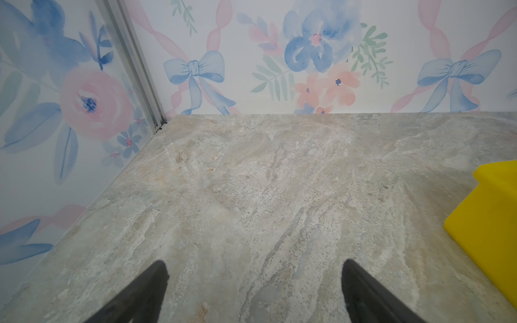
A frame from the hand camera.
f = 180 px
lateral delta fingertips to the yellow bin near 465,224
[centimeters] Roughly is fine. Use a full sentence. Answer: The side offset from the fingertips to the yellow bin near 465,224 works out to 22 centimeters right.
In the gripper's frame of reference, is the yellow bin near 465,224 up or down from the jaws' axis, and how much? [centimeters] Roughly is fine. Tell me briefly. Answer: It's 4 centimeters down.
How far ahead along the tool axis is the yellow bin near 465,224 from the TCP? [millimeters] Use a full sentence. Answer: For the fingertips to be even with the yellow bin near 465,224, the arm must advance 74 millimeters.
